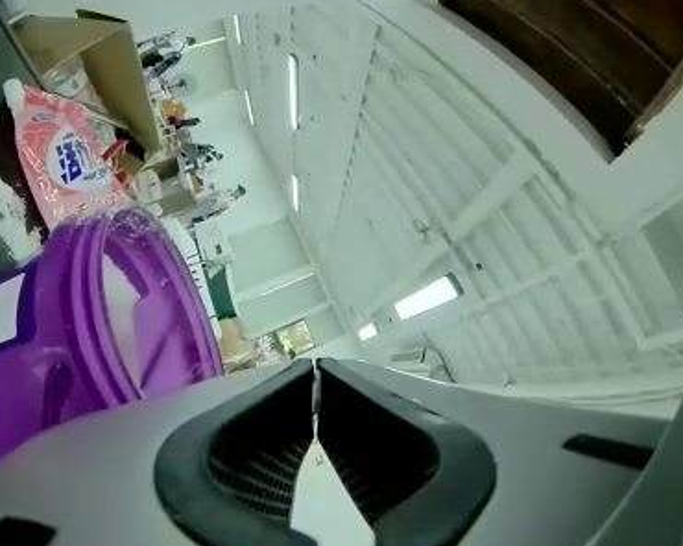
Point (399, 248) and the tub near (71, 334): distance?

319.3 cm

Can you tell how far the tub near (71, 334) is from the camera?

8.3 cm

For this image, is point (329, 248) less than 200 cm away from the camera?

no

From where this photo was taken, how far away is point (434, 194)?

226.4 cm

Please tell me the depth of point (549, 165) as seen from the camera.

108.7 cm

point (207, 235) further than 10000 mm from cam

no

